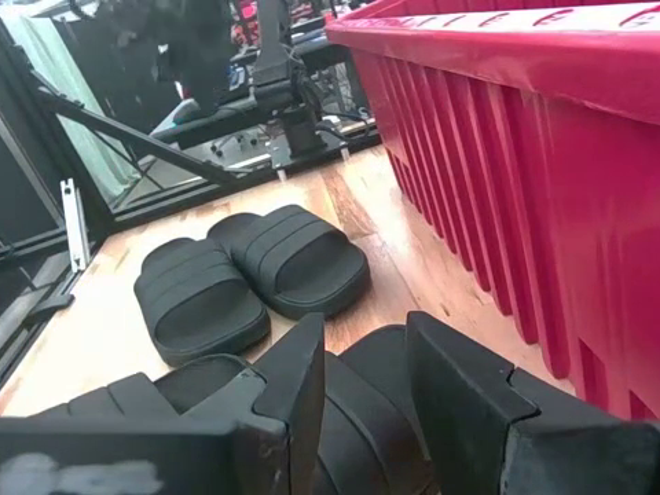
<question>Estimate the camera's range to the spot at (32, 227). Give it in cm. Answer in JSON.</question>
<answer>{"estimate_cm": 297.3}</answer>
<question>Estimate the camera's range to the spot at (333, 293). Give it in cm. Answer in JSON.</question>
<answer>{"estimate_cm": 36.7}</answer>
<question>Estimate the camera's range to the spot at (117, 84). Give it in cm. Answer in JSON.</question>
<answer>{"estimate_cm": 340.3}</answer>
